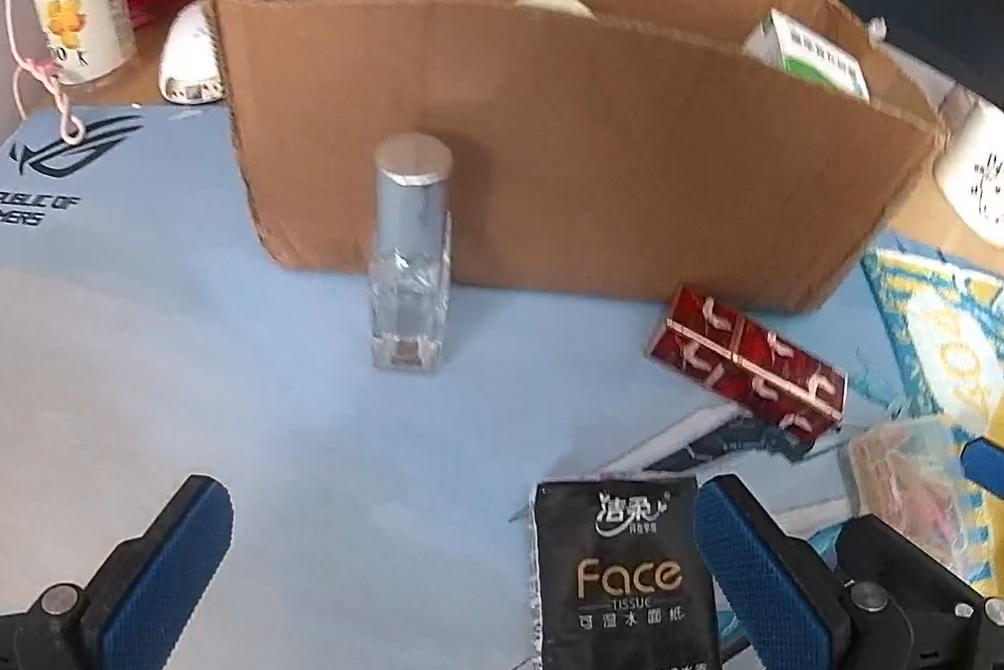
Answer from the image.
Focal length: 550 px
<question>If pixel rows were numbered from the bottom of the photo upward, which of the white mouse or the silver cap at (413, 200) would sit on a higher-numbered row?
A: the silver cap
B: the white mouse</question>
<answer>B</answer>
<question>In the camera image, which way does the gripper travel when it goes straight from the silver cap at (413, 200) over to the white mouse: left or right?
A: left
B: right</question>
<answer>A</answer>
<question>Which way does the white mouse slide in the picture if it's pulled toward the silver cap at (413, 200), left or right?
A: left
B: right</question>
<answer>B</answer>
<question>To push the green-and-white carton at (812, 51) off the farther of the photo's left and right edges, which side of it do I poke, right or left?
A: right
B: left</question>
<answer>A</answer>
